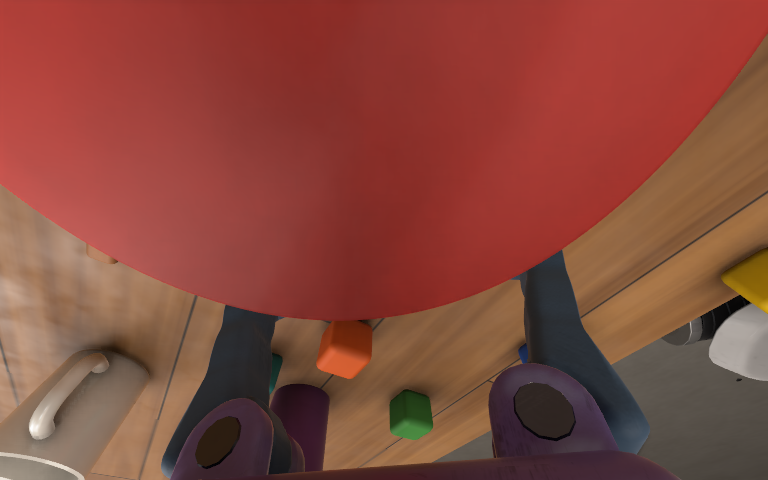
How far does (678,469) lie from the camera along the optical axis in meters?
2.59

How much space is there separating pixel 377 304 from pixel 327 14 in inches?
1.08

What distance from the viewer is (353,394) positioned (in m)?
0.31

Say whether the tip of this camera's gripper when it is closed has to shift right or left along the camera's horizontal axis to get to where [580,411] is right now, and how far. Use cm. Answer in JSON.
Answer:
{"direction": "right", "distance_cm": 3.2}

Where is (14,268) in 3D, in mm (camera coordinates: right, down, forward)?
(-268, 21, 207)

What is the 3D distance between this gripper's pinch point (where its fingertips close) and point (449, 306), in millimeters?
123

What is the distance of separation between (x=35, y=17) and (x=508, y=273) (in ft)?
0.14

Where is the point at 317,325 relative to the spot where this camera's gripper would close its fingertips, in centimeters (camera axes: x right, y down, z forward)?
(-5.8, 8.0, 10.8)

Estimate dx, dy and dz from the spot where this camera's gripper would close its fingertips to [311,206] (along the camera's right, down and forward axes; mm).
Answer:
(-8, 4, -108)

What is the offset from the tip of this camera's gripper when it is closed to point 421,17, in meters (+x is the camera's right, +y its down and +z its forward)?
(0.002, -0.008, -0.116)

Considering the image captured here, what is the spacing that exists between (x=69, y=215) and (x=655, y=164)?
5.5cm

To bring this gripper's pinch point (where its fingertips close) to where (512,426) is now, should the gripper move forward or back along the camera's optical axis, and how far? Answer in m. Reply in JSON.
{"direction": "back", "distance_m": 0.087}

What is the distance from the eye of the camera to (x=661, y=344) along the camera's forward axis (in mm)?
1532

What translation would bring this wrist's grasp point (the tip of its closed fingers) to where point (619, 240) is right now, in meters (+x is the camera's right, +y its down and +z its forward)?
(0.158, 0.008, 0.057)

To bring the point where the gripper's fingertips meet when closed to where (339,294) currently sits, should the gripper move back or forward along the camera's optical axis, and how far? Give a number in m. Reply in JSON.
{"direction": "back", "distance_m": 0.102}

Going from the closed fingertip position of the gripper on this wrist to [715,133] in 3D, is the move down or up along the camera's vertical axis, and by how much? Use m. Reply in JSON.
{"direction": "up", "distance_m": 0.050}

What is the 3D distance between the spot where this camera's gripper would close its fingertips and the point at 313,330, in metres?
0.15

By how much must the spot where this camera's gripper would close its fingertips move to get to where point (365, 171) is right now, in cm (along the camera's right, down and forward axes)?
(-0.3, 0.1, -11.0)

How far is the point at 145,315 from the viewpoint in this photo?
0.24m

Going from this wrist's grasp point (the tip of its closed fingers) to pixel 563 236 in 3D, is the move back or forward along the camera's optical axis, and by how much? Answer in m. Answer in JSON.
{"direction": "back", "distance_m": 0.107}
